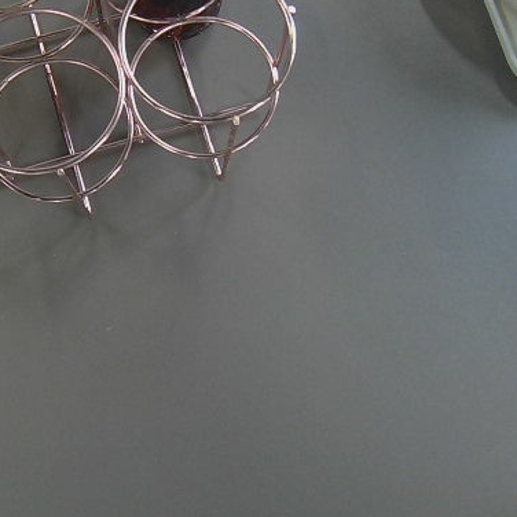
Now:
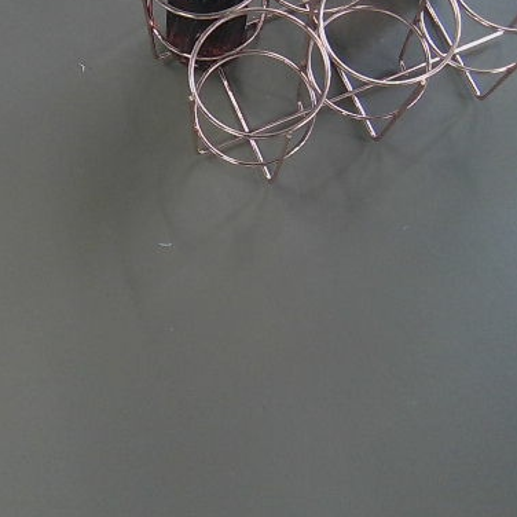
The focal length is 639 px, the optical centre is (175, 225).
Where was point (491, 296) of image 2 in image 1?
[195, 421]
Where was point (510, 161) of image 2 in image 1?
[246, 258]
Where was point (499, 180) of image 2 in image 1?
[229, 280]
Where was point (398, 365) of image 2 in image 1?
[70, 496]
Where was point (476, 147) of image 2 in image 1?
[209, 237]
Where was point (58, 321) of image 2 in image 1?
out of view
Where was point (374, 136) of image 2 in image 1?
[89, 213]
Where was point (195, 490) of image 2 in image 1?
out of view
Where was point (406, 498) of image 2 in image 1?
out of view
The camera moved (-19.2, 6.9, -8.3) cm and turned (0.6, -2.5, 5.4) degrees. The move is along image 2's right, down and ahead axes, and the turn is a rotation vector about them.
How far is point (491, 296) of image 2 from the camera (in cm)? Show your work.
Match in image 1: (195, 421)
Lens distortion: small
Corrected for the turn = (195, 421) rotated by (-0.6, 2.5, -5.4) degrees = (242, 425)
Disparity in x = 242 − 491 = -249 px
Pixels from centre = 242 − 175 = 67 px
Depth = (focal length × move right − pixels from centre × move ahead) / disparity = (639 × (-19.2) − 67 × (-8.3)) / (-249) = (-12268.8 − (-556.1)) / (-249) = -11712.7 / (-249) = 47.0 cm
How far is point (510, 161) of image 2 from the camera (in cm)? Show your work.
Match in image 1: (246, 258)
Lens distortion: small
Corrected for the turn = (246, 258) rotated by (-0.6, 2.5, -5.4) degrees = (278, 257)
Disparity in x = 278 − 510 = -232 px
Pixels from centre = 278 − 175 = 103 px
Depth = (focal length × move right − pixels from centre × move ahead) / disparity = (639 × (-19.2) − 103 × (-8.3)) / (-232) = (-12268.8 − (-854.9)) / (-232) = -11413.9 / (-232) = 49.2 cm
